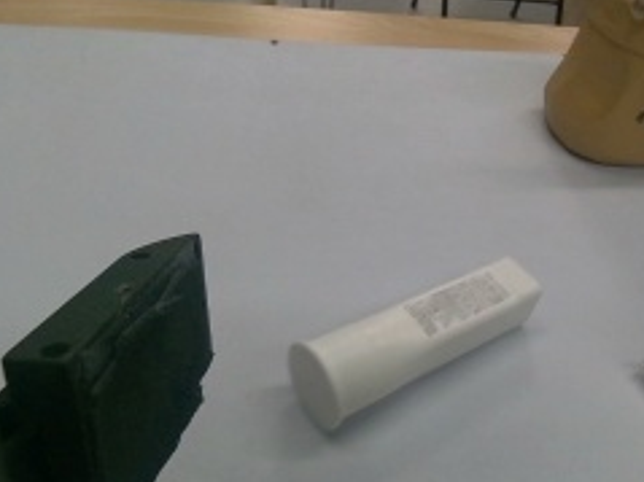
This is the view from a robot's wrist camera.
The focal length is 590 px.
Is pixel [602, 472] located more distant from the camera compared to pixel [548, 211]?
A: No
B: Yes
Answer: A: No
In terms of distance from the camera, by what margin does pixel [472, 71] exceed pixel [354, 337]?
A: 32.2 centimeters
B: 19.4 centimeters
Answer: B: 19.4 centimeters
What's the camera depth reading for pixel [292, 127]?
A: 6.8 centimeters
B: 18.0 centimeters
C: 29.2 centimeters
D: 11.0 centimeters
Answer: C: 29.2 centimeters
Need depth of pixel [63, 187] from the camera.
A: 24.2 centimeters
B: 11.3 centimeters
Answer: A: 24.2 centimeters
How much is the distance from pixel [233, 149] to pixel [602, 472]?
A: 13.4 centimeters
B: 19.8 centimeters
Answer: B: 19.8 centimeters
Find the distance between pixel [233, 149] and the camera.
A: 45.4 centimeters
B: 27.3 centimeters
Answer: B: 27.3 centimeters
